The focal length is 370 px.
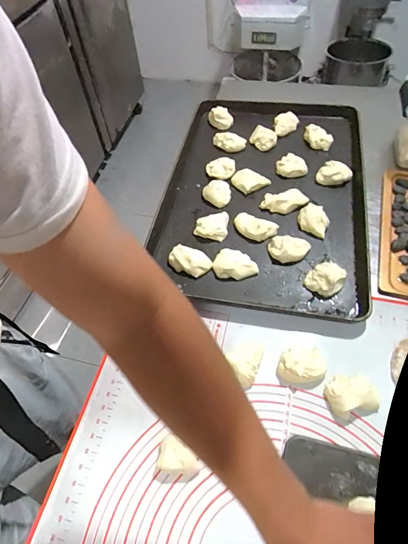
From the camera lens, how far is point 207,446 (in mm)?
310

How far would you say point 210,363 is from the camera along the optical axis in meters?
0.293

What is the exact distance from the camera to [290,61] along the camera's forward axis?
2356 millimetres

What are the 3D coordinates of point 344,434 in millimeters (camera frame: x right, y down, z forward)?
(195, 224, 504)

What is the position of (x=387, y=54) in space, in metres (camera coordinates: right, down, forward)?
(1.142, -1.356, 2.274)

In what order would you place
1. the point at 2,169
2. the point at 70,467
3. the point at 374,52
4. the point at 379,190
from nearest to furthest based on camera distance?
the point at 2,169 → the point at 70,467 → the point at 379,190 → the point at 374,52

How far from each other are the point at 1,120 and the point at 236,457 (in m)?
0.285

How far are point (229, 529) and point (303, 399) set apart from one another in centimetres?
19.5

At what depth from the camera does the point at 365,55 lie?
7.421 ft

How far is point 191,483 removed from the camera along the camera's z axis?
0.478 m

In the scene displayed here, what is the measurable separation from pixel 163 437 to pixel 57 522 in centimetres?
16.1

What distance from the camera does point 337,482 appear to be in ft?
1.489

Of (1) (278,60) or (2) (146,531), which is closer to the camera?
(2) (146,531)

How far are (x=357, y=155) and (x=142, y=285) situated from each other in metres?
0.778

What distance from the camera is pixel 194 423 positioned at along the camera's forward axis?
30.3 centimetres

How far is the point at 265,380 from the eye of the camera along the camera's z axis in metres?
0.559

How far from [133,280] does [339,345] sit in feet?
1.428

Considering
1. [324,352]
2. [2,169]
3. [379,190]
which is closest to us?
[2,169]

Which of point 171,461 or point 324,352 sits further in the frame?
point 324,352

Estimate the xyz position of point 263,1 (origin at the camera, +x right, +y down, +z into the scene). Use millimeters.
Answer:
(316, -1444, 1955)

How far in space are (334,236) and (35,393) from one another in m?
0.600

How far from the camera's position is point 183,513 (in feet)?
1.529

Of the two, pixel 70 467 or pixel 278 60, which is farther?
pixel 278 60
